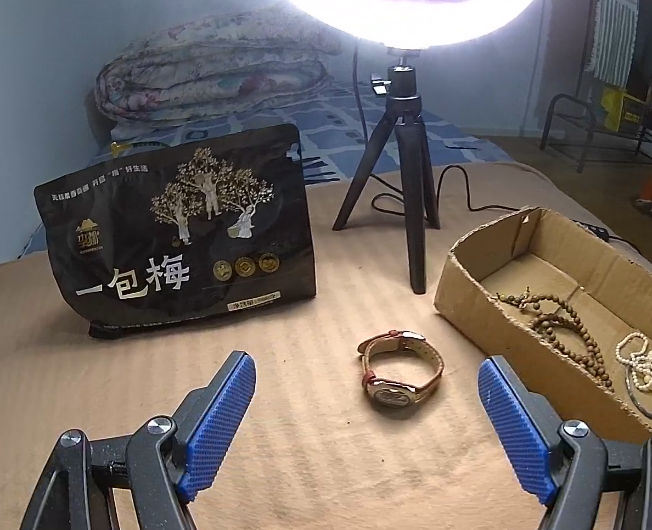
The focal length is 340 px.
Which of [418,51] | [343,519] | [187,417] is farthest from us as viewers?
[418,51]

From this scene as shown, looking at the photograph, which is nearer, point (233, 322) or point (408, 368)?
point (408, 368)

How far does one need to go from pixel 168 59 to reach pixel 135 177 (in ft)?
2.57

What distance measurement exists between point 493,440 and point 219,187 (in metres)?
0.27

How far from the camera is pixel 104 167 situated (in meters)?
0.21

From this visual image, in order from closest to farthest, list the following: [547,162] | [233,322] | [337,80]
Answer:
[233,322] → [337,80] → [547,162]

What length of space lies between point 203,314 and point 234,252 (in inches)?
2.43

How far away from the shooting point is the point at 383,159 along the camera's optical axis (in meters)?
0.59

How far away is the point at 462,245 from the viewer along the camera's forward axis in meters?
0.26

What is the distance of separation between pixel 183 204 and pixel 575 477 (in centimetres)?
26.9

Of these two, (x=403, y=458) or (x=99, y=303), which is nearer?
(x=403, y=458)

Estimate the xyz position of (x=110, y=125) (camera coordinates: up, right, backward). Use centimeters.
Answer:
(41.8, -67.1, -81.5)

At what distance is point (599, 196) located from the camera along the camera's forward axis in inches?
46.40

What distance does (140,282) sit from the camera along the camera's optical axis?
25.3cm

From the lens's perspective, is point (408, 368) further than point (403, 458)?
Yes

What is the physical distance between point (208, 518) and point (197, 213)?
0.704 ft

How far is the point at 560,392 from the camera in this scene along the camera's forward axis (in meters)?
0.18

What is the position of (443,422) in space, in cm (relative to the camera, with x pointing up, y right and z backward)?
(-10.8, 7.8, -20.4)

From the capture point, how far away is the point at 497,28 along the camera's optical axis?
0.21m

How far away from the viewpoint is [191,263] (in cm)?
26.0

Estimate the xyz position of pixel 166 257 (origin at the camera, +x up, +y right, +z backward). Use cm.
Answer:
(0.6, -13.0, -25.3)

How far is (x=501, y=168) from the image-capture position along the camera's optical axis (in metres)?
0.54

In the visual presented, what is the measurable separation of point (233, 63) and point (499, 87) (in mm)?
1535
